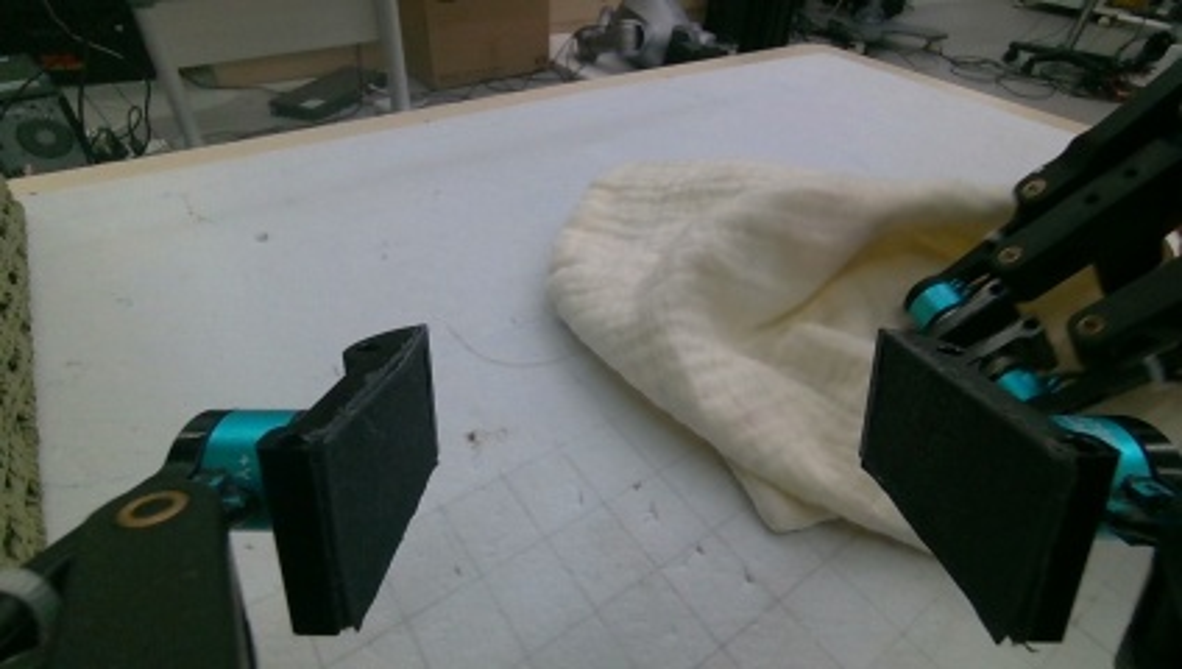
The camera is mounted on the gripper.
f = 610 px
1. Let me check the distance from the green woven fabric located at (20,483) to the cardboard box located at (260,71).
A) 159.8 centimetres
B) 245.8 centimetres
B
